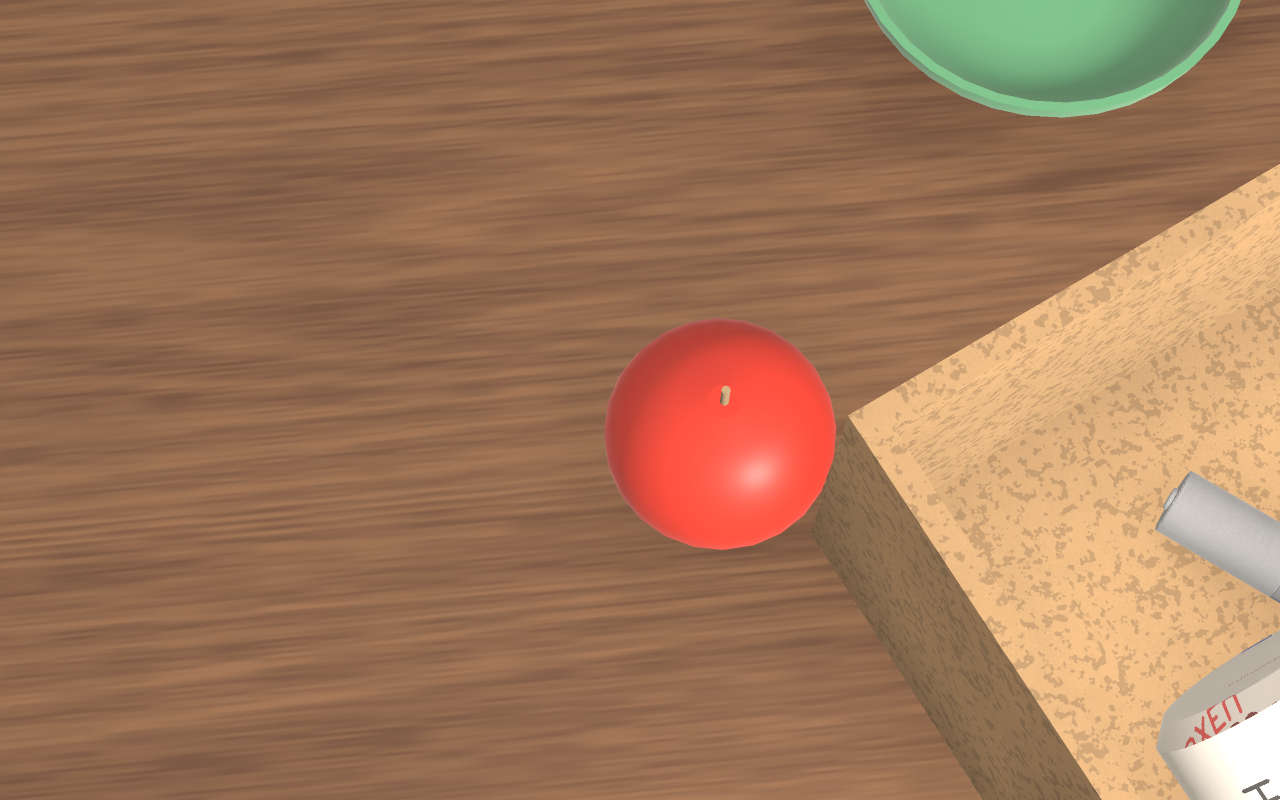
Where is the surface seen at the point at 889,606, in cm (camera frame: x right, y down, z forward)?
(7.2, 5.9, 65.6)

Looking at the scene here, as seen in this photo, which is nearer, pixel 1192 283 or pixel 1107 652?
pixel 1192 283

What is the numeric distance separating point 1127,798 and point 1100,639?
0.14 meters

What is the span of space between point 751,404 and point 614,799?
12.7 centimetres

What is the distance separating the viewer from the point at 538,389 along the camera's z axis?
715 millimetres

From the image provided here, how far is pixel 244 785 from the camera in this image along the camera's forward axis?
676 mm

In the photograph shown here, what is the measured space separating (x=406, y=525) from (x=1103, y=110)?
0.25 metres

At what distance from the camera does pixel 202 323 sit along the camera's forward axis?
0.72m

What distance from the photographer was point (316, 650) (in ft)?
2.26

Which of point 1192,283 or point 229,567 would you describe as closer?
point 1192,283

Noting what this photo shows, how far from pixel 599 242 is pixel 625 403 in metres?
0.09

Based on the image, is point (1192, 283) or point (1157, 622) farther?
point (1157, 622)

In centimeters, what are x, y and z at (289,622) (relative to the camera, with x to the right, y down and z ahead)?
(-10.6, 6.7, 69.1)

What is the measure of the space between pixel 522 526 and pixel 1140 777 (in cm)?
20.0

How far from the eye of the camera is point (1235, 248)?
0.63 m

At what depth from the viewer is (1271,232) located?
64.1cm

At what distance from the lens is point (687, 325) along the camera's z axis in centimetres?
67.2

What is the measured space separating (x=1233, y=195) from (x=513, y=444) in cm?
23.3

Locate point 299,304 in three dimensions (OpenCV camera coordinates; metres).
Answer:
(-0.108, -0.030, 0.723)

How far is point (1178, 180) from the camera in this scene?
0.74 meters

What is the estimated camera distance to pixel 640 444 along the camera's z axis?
0.65 meters
